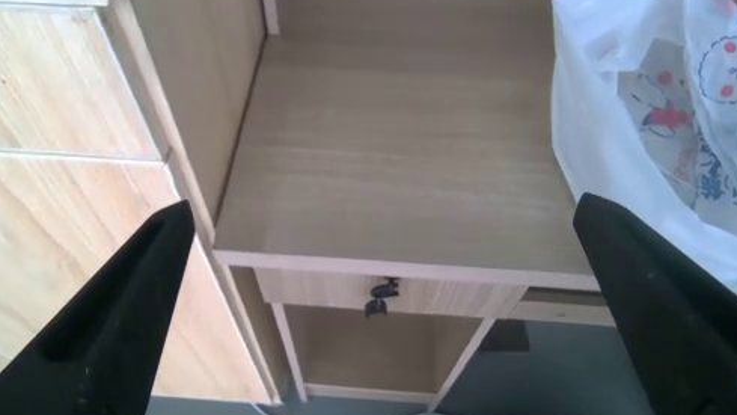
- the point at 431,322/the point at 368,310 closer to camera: point at 368,310
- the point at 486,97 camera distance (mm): 616
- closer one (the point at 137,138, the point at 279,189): point at 137,138
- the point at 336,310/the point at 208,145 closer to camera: point at 208,145
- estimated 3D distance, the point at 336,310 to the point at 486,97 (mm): 618
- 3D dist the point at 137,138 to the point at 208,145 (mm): 99
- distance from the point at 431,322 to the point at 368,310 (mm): 568
